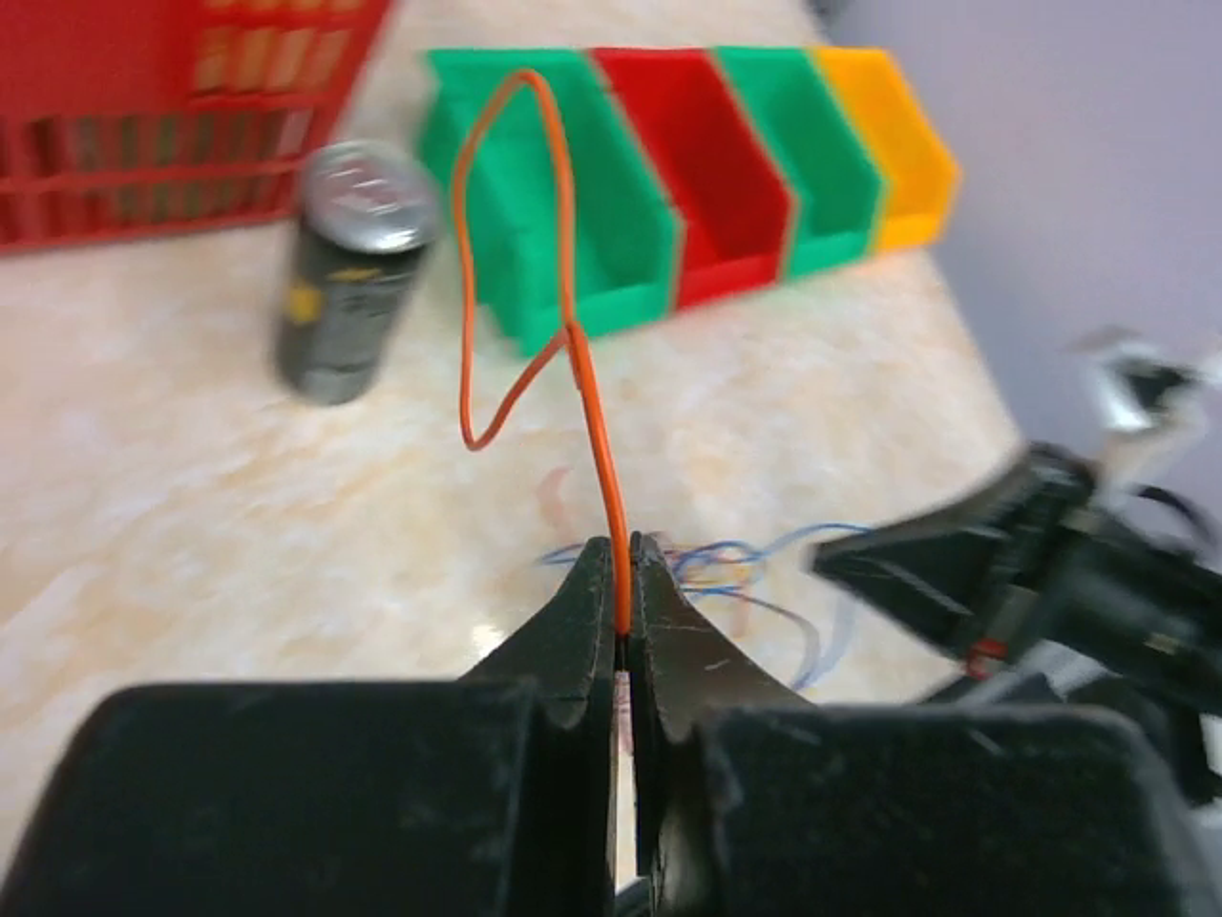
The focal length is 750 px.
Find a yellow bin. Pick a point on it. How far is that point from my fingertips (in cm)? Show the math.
Where the fingertips would meet: at (625, 556), depth ≈ 14.9 cm
Yellow bin: at (919, 167), depth ≈ 70.2 cm
Forward = object depth - fingertip depth = 70.2 - 14.9 = 55.3 cm
Right of the fingertips ≈ 28.2 cm
Down from the fingertips ≈ -29.6 cm
Total distance = √(forward² + right² + down²) = √(55.3² + 28.2² + (-29.6)²) = 68.8 cm
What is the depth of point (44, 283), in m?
0.37
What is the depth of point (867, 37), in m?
0.84
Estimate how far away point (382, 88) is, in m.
0.51
